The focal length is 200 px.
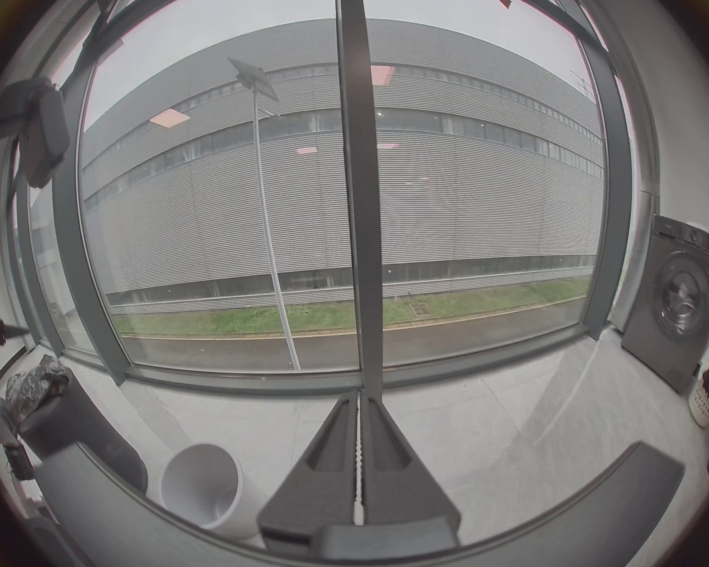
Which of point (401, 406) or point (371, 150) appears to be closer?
point (371, 150)

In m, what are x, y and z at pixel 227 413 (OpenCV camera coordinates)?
(-0.563, 0.571, 0.706)

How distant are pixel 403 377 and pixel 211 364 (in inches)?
35.72

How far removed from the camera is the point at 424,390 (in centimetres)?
79.5

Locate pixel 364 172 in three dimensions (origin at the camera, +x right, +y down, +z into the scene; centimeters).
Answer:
(2.4, -26.1, 44.0)

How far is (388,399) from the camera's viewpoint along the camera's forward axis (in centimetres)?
77.1

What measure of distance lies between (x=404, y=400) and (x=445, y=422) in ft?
0.627

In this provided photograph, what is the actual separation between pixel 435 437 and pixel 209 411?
3.125ft

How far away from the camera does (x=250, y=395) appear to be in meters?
0.799

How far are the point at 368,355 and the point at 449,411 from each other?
0.431 metres

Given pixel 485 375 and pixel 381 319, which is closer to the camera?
pixel 381 319

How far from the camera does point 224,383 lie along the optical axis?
30.42 inches

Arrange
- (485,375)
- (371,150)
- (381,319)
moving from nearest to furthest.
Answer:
(371,150)
(381,319)
(485,375)

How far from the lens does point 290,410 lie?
742mm

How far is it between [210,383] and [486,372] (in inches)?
52.01

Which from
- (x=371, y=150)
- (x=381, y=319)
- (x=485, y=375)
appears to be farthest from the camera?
(x=485, y=375)

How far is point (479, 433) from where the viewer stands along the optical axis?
55.7cm

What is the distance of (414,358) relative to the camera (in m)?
0.886

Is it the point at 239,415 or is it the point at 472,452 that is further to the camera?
the point at 239,415

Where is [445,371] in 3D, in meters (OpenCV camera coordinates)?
(0.414, 0.398, 0.825)

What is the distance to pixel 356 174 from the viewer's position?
44.1 cm

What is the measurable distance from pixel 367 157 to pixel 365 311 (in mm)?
400

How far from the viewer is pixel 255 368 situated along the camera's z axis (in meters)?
0.845
